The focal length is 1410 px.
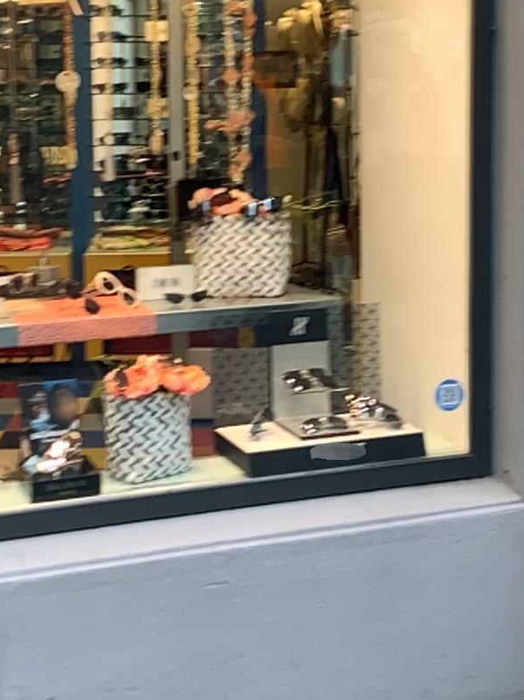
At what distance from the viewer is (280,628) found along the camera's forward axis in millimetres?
3690

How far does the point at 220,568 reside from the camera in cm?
359

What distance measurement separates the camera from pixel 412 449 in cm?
402

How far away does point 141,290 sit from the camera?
4.13 meters

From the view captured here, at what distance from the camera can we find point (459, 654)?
3901 millimetres

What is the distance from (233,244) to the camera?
4.21 m

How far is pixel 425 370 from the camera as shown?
4.21 m

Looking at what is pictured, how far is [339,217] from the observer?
446 cm

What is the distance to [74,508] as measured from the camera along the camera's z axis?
361cm
